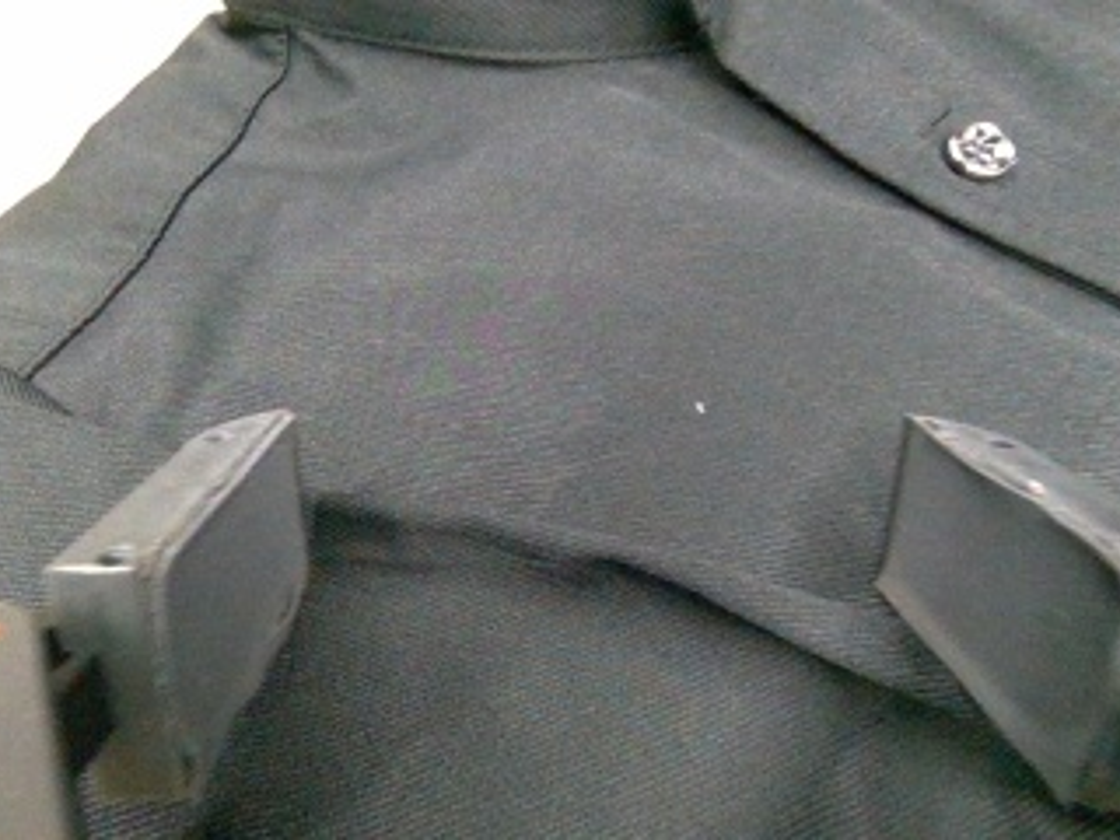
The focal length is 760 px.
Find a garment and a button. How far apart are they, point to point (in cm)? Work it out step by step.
Garment: at (575, 239), depth ≈ 12.6 cm
Button: at (978, 148), depth ≈ 13.3 cm
Difference in the image plane ≈ 7.4 cm
Depth difference = 13.3 - 12.6 = 0.7 cm
Straight-line distance = √(difference in the image plane² + depth difference²) = √(7.4² + 0.7²) = 7.4 cm
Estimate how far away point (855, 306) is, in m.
0.119
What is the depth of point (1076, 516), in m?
0.068
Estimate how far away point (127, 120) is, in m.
0.145
